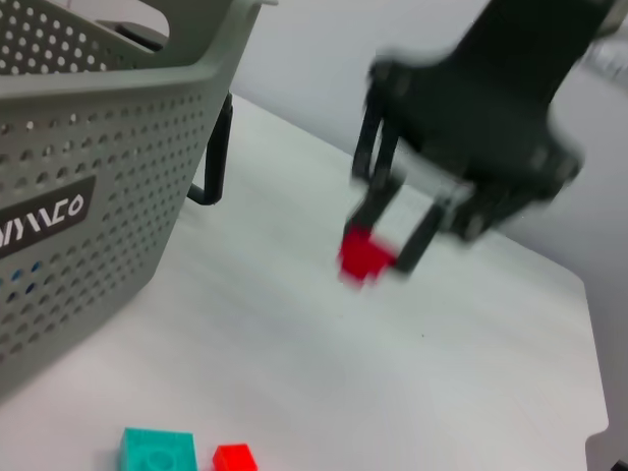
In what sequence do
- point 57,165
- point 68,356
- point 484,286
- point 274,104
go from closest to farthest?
1. point 57,165
2. point 68,356
3. point 484,286
4. point 274,104

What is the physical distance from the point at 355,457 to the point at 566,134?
0.636m

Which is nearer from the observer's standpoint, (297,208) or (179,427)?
(179,427)

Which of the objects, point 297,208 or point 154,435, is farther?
point 297,208

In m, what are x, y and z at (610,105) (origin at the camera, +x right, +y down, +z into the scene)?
(0.378, -0.167, 0.807)

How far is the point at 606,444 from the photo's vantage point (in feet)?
3.056

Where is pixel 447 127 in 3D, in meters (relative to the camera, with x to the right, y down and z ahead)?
(0.059, -0.048, 0.279)

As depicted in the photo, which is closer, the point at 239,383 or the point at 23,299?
the point at 23,299

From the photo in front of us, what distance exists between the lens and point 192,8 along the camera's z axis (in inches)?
14.51

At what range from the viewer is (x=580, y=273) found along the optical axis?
2.869 feet

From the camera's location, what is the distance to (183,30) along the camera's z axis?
374 mm

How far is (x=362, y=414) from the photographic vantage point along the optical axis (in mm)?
371

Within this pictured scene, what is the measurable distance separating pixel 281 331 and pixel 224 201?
18.6cm

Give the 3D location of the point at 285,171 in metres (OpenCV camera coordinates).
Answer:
(-0.033, -0.073, 0.707)

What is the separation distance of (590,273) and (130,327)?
71.1cm

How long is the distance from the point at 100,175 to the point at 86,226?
24 mm

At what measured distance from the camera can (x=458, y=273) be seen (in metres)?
0.651

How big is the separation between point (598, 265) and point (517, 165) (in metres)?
0.670

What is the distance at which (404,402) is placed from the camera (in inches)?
15.79

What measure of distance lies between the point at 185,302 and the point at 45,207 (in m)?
0.185

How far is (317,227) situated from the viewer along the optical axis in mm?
599

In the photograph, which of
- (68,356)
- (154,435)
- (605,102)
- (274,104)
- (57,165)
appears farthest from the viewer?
(274,104)

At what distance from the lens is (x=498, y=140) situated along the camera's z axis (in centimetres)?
27.5
